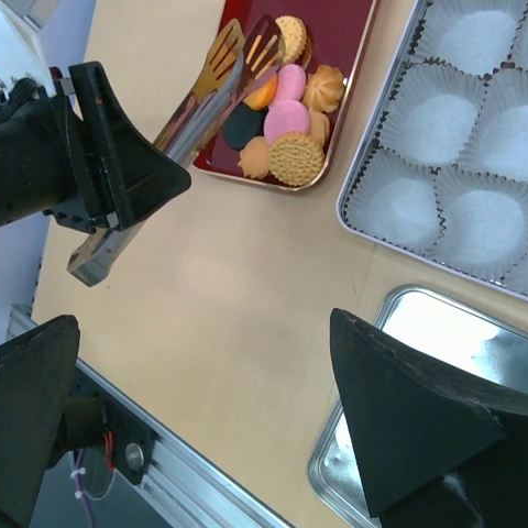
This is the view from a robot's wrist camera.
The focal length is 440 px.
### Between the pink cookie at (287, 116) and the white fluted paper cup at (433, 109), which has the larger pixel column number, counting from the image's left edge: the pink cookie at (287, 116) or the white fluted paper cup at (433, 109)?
the white fluted paper cup

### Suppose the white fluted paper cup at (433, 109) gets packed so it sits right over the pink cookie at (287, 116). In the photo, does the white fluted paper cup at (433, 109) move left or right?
left

